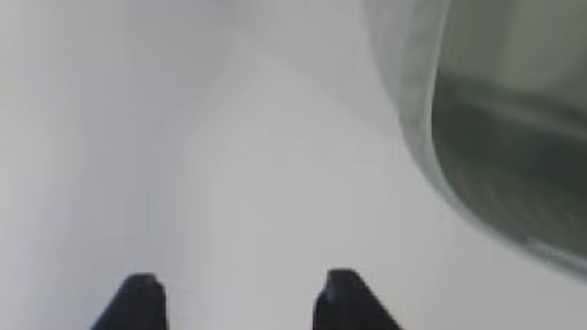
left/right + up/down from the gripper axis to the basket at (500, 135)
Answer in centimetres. 9.8 cm right; 5.8 cm down
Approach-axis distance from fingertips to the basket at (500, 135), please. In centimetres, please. 17.3 cm
